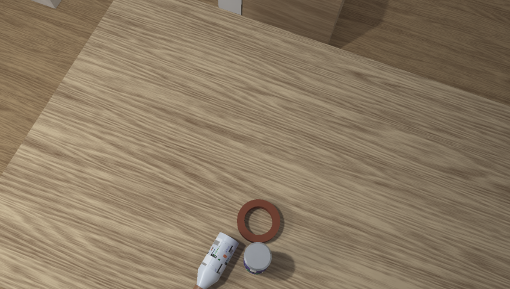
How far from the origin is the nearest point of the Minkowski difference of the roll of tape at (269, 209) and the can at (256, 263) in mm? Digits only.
12
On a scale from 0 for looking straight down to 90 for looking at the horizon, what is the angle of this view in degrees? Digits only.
21
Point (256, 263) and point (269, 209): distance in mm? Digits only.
183
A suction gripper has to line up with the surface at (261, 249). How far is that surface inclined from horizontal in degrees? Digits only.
0
